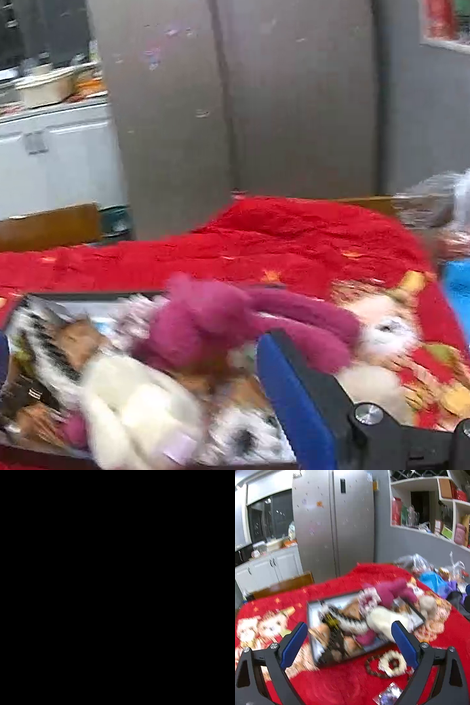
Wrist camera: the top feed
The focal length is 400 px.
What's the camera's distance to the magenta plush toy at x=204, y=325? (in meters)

0.306 meters

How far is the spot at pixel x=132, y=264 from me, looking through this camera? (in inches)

21.8 inches

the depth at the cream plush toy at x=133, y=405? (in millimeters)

260 millimeters

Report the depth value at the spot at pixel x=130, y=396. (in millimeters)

265 millimeters

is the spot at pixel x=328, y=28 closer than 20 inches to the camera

no

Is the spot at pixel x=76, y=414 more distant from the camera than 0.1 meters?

yes

